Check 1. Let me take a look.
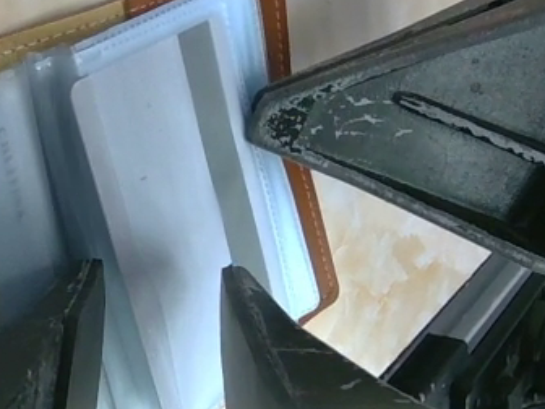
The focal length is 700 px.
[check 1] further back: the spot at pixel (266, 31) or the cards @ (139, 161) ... The spot at pixel (266, 31).
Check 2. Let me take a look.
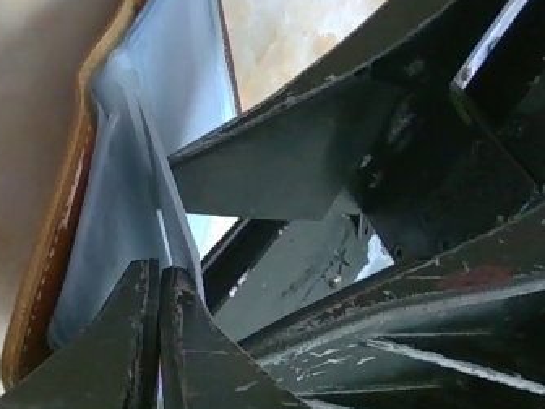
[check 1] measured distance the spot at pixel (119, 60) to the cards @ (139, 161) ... 22 millimeters.
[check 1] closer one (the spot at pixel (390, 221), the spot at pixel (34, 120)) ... The spot at pixel (34, 120).
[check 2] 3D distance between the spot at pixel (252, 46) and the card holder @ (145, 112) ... 113 millimeters.
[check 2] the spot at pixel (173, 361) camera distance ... 91 millimeters.
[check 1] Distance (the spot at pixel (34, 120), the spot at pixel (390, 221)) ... 171 millimeters.
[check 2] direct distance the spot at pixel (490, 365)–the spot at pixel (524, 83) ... 77 millimeters.
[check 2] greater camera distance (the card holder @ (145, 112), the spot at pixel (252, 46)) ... The spot at pixel (252, 46).
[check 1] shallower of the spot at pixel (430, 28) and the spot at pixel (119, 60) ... The spot at pixel (119, 60).
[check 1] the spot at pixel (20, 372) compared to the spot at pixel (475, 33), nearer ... The spot at pixel (20, 372).
